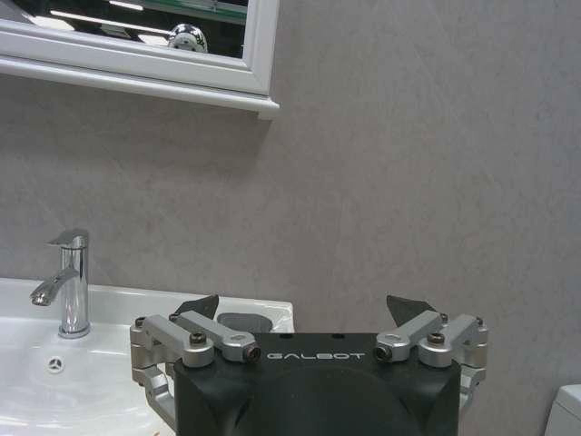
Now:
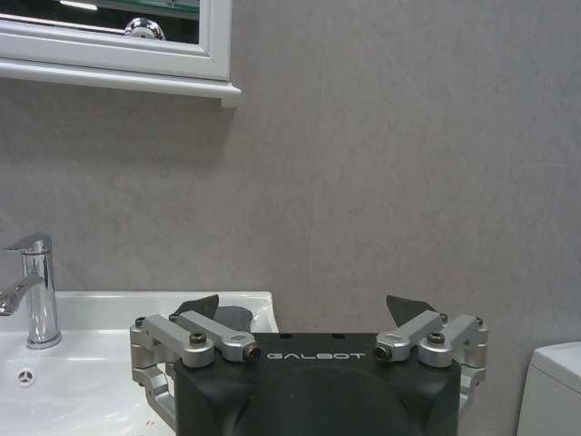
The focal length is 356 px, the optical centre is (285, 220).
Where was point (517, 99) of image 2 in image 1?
[560, 127]
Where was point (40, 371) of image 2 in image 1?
[69, 359]
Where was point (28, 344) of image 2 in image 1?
[60, 333]
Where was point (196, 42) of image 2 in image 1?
[240, 56]
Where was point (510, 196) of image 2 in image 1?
[545, 226]
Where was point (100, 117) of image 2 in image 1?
[142, 122]
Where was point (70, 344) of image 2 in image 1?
[98, 336]
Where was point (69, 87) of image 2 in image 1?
[116, 92]
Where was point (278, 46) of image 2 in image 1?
[318, 62]
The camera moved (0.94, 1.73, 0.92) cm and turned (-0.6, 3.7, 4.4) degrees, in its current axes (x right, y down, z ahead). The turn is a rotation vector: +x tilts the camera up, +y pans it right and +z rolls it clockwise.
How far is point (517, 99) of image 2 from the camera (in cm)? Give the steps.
Match in image 1: (560, 127)
Lens distortion: small
Without the rotation = (560, 127) rotated by (0.6, -3.7, -4.4) degrees = (518, 108)
Parallax in y = 108 - 99 = 9 px, too small to triangulate
Estimated depth ≈ 78.0 cm
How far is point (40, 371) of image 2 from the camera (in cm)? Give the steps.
Match in image 1: (69, 359)
Lens distortion: small
Without the rotation = (69, 359) rotated by (0.6, -3.7, -4.4) degrees = (49, 378)
Parallax in x = 49 - 40 = 9 px, too small to triangulate
Estimated depth ≈ 55.9 cm
